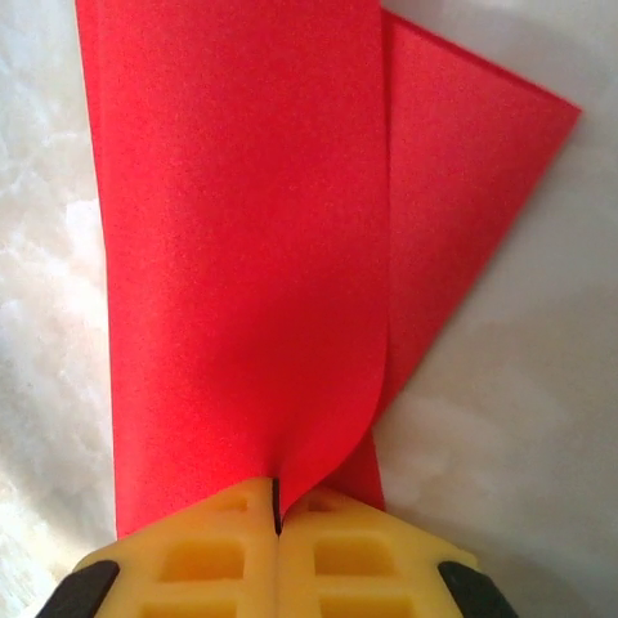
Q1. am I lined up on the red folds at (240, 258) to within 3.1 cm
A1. no

